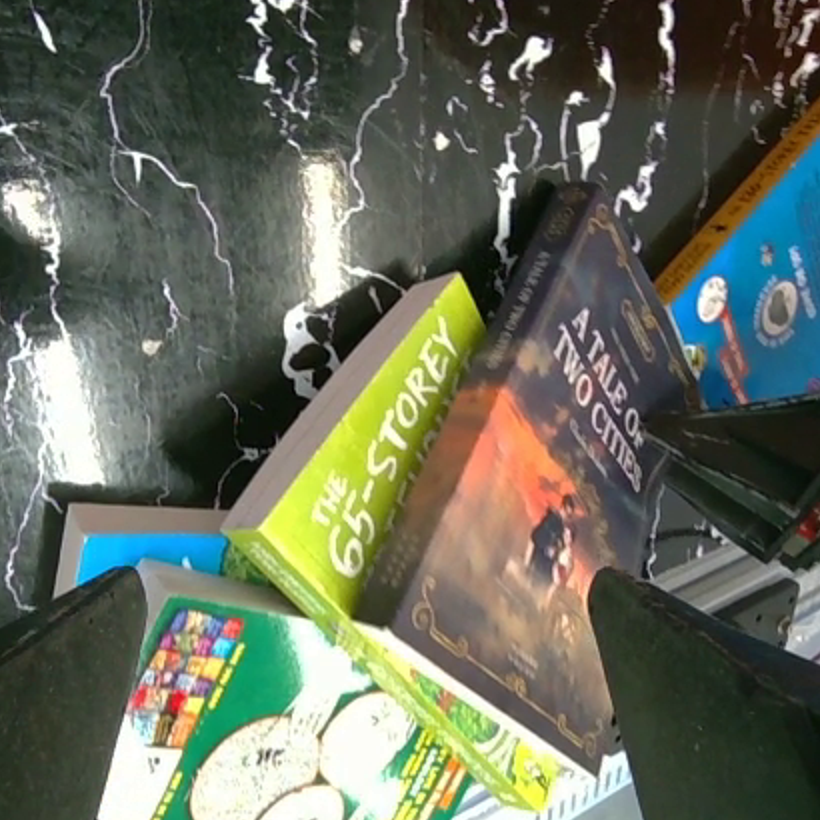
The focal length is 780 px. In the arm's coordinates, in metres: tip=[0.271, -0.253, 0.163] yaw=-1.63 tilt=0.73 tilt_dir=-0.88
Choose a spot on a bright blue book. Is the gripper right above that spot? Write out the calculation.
Bright blue book: pixel (773, 293)
Spot straight below the gripper: (129, 390)
Offset right in the picture ≈ 0.338 m
Offset up in the picture ≈ 0.013 m
Picture right, in the arm's axes = (cos(yaw), sin(yaw)) = (cos(-1.63), sin(-1.63)) = (-0.059, -0.998)
Picture up, in the arm's axes = (-sin(yaw), cos(yaw)) = (0.998, -0.059)
Move = offset right * picture right + offset up * picture up = 0.338 * (-0.059, -0.998) + 0.013 * (0.998, -0.059) = (-0.007, -0.338) m
New position = tip + move = (0.271, -0.253) + (-0.007, -0.338) = (0.264, -0.591) m
Distance to move = sqrt((-0.007)^2 + (-0.338)^2) = 0.338 m
Lined up (within 0.02 m)? 0.338 >= 0.02, so no
